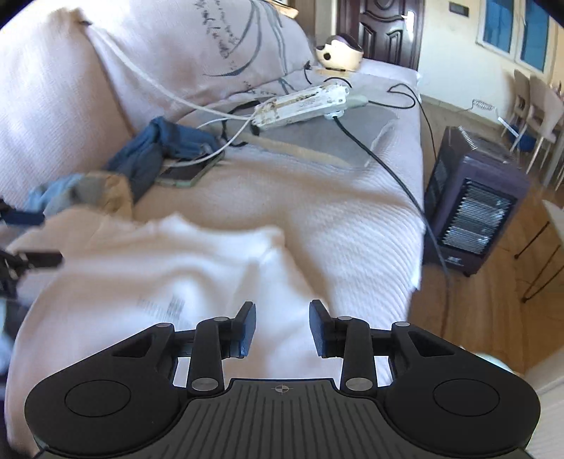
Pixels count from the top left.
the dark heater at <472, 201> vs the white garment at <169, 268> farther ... the dark heater
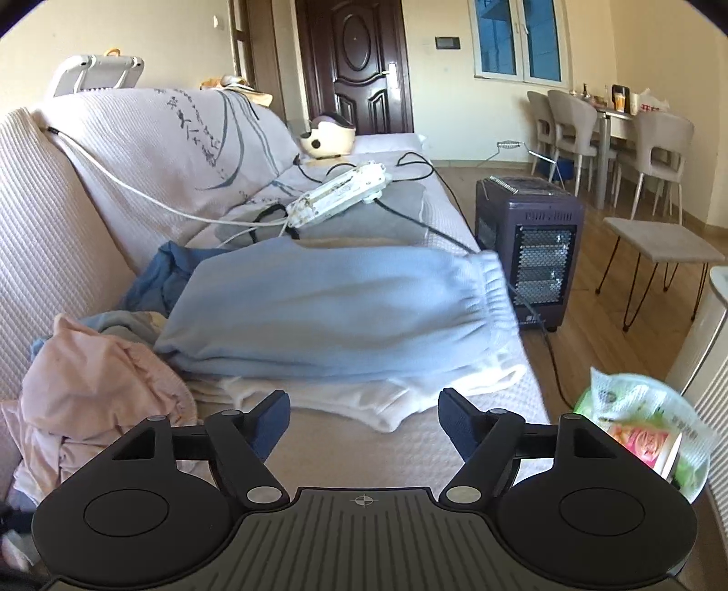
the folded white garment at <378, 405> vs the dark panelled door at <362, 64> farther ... the dark panelled door
